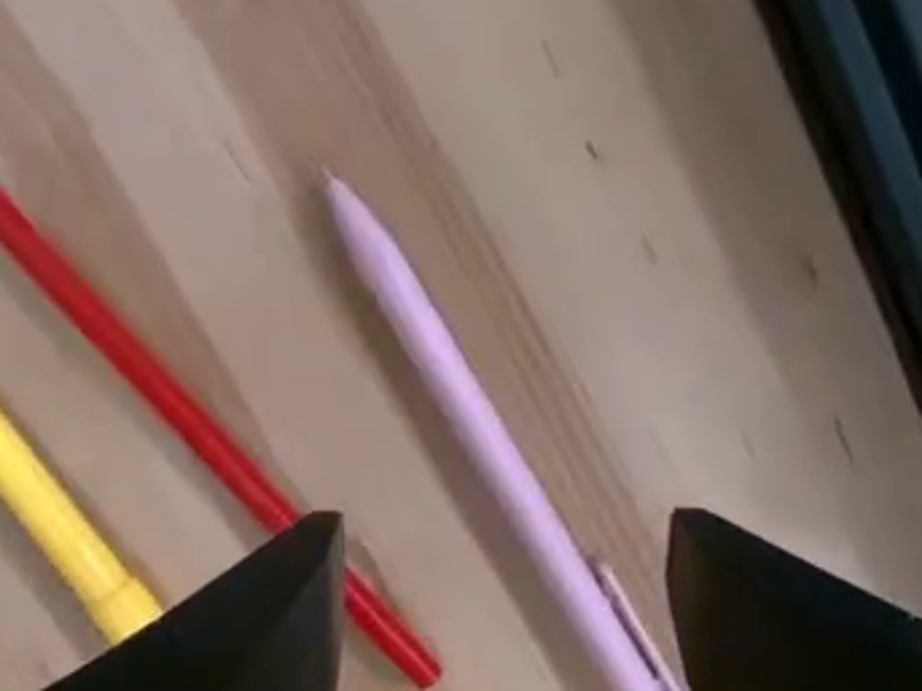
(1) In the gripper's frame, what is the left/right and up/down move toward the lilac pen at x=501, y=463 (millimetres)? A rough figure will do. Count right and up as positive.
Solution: 3, -21
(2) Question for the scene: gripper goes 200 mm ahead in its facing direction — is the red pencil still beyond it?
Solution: no
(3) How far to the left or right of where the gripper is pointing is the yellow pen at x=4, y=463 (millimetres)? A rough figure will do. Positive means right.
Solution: -95
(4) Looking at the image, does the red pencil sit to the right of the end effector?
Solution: no
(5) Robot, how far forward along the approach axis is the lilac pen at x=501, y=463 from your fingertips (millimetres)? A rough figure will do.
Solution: 69
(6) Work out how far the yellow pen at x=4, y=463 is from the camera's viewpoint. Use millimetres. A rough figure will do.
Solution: 170
